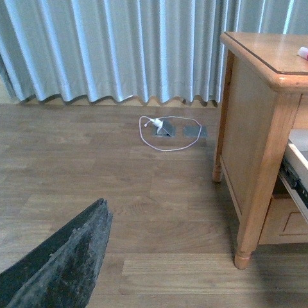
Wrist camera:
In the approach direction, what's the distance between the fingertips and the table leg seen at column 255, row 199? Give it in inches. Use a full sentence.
In the gripper's forward direction, the gap from the tips to the table leg seen at column 255, row 199 measures 12.6 inches.
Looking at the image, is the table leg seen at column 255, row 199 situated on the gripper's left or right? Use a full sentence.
Measured against the claw, the table leg seen at column 255, row 199 lies right.
